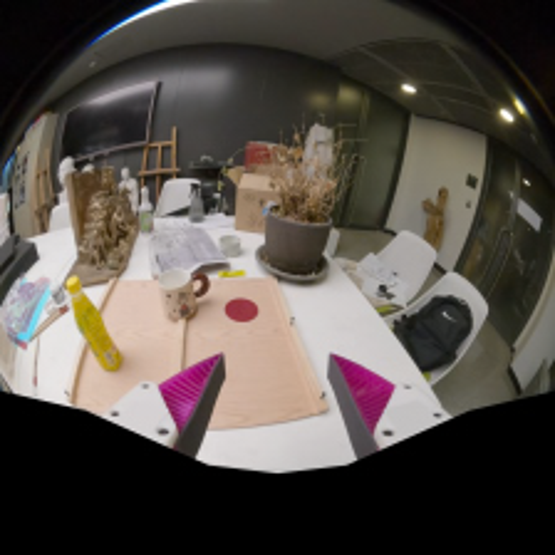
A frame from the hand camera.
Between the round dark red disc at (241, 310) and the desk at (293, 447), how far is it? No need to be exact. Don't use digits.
thirty-eight centimetres
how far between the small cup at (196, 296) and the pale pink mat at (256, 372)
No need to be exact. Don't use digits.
twenty-six centimetres
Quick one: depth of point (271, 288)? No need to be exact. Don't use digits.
sixty-eight centimetres
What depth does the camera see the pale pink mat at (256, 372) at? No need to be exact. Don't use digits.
forty-three centimetres
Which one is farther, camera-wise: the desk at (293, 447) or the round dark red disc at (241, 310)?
the round dark red disc
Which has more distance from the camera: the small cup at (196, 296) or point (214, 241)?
point (214, 241)
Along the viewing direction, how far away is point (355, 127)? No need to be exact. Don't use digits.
two hundred fifty-six centimetres
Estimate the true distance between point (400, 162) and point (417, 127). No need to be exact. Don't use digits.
ninety-one centimetres
